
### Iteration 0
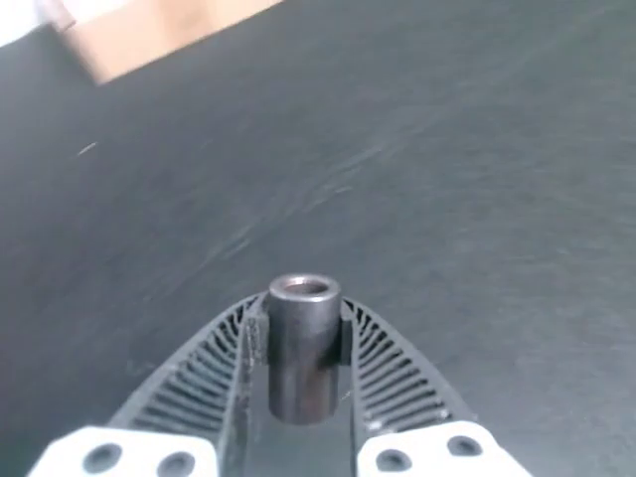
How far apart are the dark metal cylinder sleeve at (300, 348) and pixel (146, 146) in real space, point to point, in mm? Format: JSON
{"result_mm": 261}


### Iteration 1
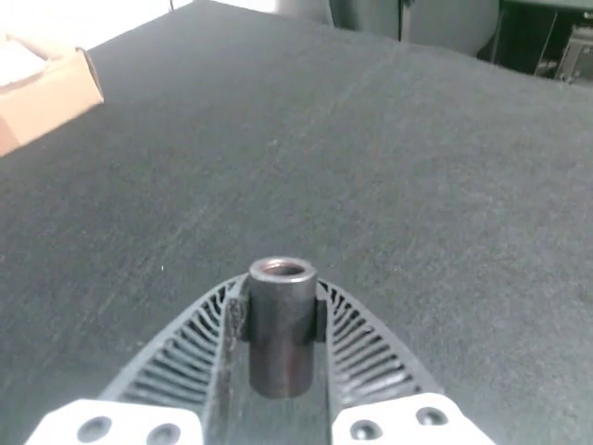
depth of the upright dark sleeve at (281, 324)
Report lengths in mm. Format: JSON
{"result_mm": 119}

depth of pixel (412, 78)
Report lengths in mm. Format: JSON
{"result_mm": 380}

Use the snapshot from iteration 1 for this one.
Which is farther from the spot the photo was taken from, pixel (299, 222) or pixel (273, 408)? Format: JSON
{"result": "pixel (299, 222)"}


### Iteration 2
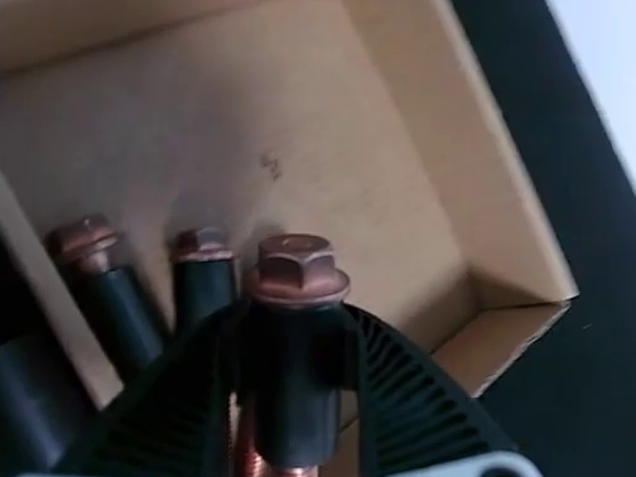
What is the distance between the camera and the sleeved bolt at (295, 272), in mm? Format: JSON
{"result_mm": 116}

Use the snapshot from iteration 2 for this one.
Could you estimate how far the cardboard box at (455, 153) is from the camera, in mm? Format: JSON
{"result_mm": 235}

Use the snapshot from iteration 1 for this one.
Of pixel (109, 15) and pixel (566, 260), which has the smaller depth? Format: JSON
{"result": "pixel (566, 260)"}

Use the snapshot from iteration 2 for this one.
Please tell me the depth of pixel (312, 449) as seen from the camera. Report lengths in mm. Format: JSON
{"result_mm": 123}

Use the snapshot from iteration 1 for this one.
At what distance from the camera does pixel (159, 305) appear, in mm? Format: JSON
{"result_mm": 233}

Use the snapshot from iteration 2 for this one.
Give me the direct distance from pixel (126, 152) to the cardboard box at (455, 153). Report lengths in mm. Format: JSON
{"result_mm": 129}

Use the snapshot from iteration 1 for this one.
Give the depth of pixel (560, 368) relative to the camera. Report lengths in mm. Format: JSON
{"result_mm": 194}

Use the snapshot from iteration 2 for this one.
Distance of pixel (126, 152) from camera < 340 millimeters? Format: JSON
{"result": true}

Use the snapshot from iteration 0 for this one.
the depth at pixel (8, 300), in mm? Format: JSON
{"result_mm": 271}

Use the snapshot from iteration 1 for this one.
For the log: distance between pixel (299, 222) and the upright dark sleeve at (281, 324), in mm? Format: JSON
{"result_mm": 152}

